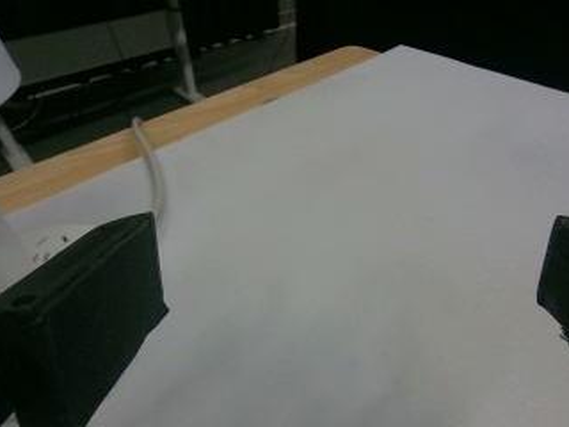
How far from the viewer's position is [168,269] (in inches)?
10.52

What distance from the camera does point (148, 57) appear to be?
1.824 meters

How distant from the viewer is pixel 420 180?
332 millimetres

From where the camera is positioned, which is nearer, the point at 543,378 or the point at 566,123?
the point at 543,378

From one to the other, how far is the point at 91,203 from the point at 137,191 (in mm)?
36

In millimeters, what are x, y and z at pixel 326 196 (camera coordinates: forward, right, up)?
(319, 35, 14)

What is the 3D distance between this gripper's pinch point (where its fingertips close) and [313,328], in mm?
132

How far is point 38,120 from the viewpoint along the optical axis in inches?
68.87

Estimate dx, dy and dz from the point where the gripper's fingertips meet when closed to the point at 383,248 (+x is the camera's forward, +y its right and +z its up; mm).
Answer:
(163, 53, -19)

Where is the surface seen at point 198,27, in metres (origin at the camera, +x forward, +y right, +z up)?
(1.901, -0.417, 0.907)

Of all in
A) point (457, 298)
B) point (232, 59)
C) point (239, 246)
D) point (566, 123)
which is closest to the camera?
point (457, 298)

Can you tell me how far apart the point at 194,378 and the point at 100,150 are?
0.296 metres

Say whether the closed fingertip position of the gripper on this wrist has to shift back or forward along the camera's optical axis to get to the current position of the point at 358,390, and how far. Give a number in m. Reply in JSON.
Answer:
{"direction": "forward", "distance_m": 0.088}

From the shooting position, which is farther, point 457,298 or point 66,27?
point 66,27

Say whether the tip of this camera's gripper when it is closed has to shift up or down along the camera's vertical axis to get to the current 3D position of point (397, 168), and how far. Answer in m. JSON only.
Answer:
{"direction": "up", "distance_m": 0.048}

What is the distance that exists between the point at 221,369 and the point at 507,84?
48.8 cm

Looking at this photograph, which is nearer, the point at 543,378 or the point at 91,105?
the point at 543,378

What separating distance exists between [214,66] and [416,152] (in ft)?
6.329

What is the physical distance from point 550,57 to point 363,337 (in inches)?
29.00

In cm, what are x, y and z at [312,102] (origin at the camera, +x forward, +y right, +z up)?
(44.8, 3.3, 13.0)

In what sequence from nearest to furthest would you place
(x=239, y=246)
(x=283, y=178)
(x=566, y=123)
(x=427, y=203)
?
(x=239, y=246) < (x=427, y=203) < (x=283, y=178) < (x=566, y=123)

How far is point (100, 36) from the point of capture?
1532 millimetres

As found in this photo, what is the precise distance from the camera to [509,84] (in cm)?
47.6

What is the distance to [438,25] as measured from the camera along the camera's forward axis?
84.3 cm

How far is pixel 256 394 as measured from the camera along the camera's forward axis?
20.2 cm

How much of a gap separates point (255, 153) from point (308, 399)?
0.233m

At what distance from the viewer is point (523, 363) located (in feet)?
0.674
